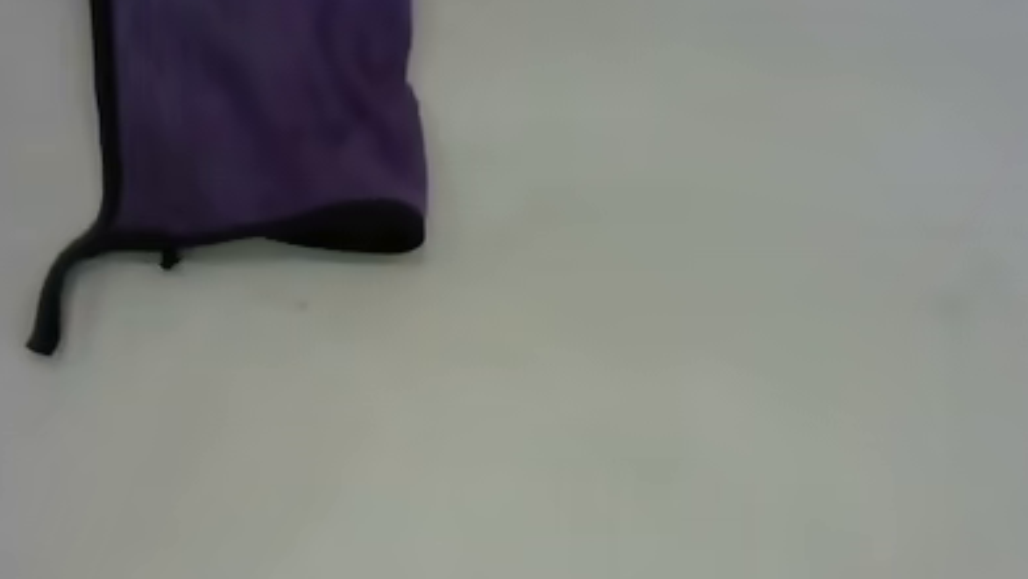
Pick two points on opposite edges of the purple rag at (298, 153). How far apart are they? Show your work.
Physical span ≈ 10.9 cm
Edges: (100, 126), (425, 171)
Span in the image = √((425 − 100)² + (171 − 126)²) = 328 px
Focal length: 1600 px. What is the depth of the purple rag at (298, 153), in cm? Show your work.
Depth = focal length × physical span / span in the image = 1600 × 10.9 / 328 = 53.2 cm
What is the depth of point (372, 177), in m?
0.521
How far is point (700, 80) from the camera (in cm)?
56.4
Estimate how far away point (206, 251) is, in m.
0.529
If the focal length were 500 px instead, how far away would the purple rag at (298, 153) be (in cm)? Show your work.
Depth = focal length × physical span / span in the image = 500 × 10.9 / 328 = 16.6 cm
